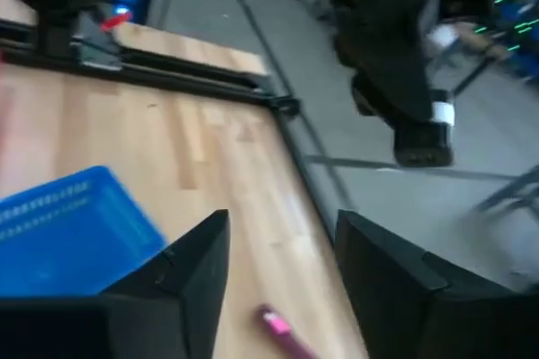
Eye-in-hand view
Query: I need to line up with the blue basket at (58, 239). How far sideways? Answer in centimetres. Answer in a sentence.
Result: The lateral shift required before the jaws line up with the blue basket at (58, 239) is 21.1 cm left.
Query: What is the distance between the camera and the blue basket at (58, 239)? Answer in centimetres. Answer in a sentence.
Result: The image puts the blue basket at (58, 239) at a depth of 33.8 cm.
Query: In the image, to point at the blue basket at (58, 239), up or down for the end effector? Answer in a sentence.
Result: Seen from the hand camera, aiming at the blue basket at (58, 239) calls for a shift down.
